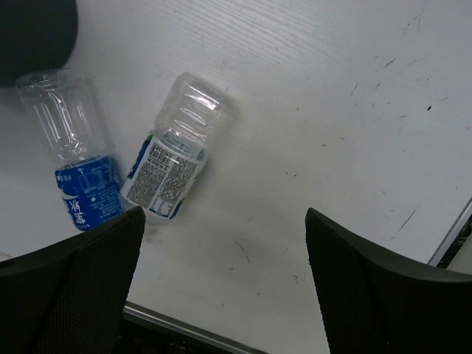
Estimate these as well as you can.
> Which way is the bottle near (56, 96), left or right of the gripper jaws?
Left
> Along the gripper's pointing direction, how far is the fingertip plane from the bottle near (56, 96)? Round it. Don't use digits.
Seventeen centimetres
